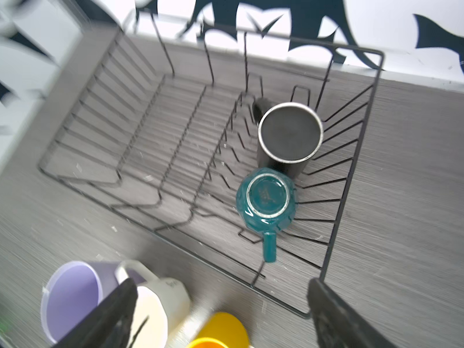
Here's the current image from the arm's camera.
To point straight at the yellow mug near (223, 333), the robot's hand shifts in its camera picture down.
For the fingers to line up with the black mug near (290, 126), the hand should shift 8.4 centimeters right.
For the jaws to point directly at the black mug near (290, 126), the camera frame direction is up.
